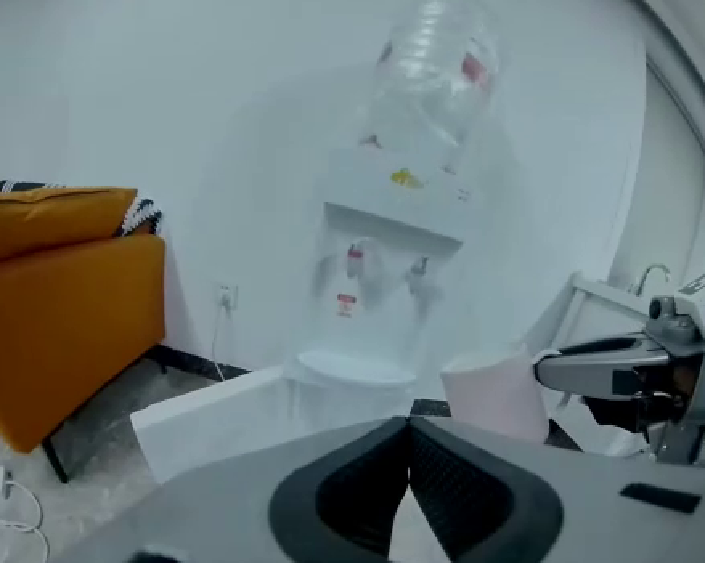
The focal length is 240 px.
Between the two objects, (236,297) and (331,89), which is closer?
(331,89)

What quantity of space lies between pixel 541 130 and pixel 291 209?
36.68 inches

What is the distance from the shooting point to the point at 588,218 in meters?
0.71

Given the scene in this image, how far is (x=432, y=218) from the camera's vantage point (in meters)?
0.39

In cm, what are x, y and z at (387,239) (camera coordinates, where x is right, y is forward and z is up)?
(6.0, 42.0, 7.4)

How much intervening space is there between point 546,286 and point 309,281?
0.92 metres

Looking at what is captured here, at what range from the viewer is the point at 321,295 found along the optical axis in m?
0.46

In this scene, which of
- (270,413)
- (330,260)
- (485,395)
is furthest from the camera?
(270,413)

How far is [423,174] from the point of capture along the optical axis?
1.218 ft

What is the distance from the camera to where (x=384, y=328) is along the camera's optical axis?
0.47m

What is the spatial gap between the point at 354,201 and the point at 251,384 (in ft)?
1.24

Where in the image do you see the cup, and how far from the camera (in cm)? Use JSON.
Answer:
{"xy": [495, 395], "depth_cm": 16.7}

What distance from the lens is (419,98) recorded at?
0.40 m

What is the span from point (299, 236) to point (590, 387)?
2.528ft

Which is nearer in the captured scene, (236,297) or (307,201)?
(307,201)

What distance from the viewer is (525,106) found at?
633 mm

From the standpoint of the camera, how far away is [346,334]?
472mm

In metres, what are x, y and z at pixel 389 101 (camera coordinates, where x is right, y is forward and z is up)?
(0.057, 0.414, 0.350)
